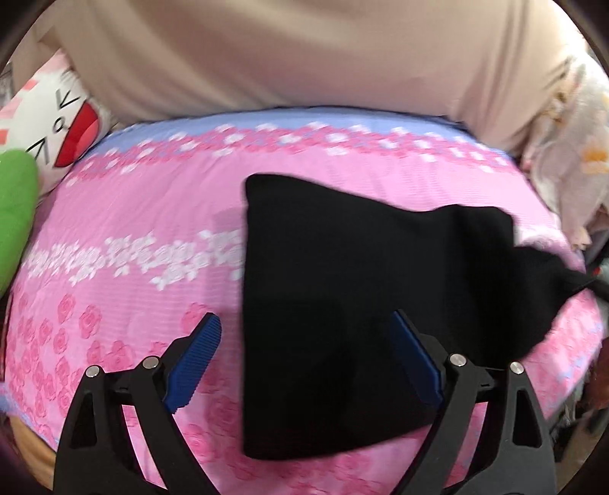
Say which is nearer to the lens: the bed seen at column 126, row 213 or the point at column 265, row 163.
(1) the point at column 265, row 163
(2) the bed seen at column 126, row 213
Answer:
(2)
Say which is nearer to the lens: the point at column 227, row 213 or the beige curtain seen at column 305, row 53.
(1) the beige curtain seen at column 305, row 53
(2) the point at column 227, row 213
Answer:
(2)
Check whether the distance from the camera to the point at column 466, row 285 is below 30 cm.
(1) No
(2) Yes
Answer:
(2)
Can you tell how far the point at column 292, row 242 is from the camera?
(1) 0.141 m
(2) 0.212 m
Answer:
(2)
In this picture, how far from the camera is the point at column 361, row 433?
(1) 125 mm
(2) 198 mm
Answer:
(1)
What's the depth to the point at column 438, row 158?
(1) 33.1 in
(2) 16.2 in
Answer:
(2)
